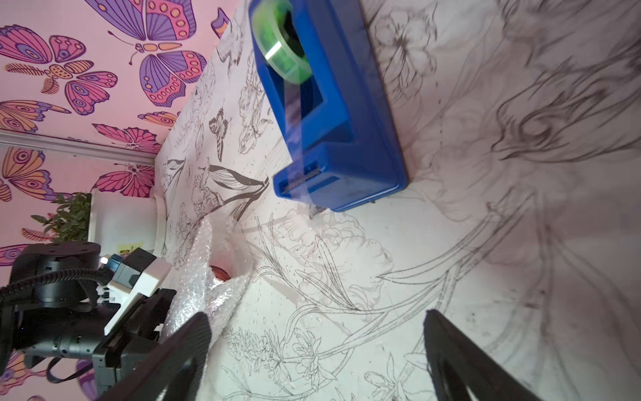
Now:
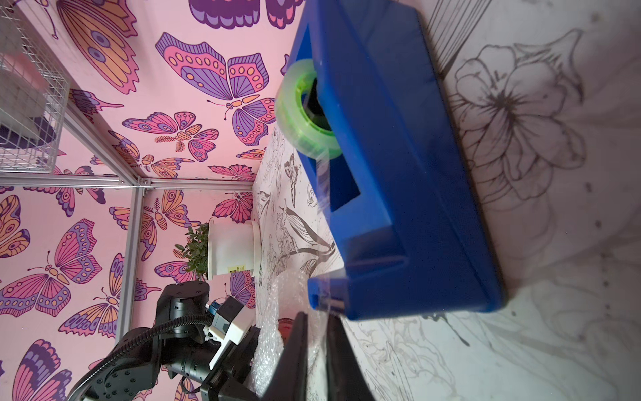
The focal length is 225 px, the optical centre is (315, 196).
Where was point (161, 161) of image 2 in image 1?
[10, 103]
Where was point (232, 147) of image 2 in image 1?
[134, 103]
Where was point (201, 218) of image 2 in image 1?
[75, 190]
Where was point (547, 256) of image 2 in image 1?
[418, 127]
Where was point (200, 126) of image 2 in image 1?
[91, 65]
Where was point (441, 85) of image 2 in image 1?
[365, 33]
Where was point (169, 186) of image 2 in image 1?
[19, 143]
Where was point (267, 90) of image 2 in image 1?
[191, 41]
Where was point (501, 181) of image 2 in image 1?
[398, 90]
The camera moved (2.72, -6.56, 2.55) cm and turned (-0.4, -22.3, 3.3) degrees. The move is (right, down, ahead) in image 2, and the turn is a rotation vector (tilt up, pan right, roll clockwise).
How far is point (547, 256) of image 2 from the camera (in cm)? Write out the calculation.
In image 1: (418, 127)
Lens distortion: small
Corrected for the turn = (418, 127) rotated by (0.4, 22.3, -3.3) degrees = (549, 92)
Disparity in y = 92 - 256 = -164 px
Pixels from centre = 92 - 196 = -104 px
Depth = (focal length * move down - pixels from centre * move ahead) / disparity = (225 * (-6.56) - (-104) * 2.55) / (-164) = (-1476 - (-265.2)) / (-164) = -1210.8 / (-164) = 7.4 cm
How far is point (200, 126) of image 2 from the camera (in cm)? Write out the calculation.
In image 1: (91, 65)
Lens distortion: small, but non-square pixels can throw off triangulation
Estimated depth ≈ 55.3 cm
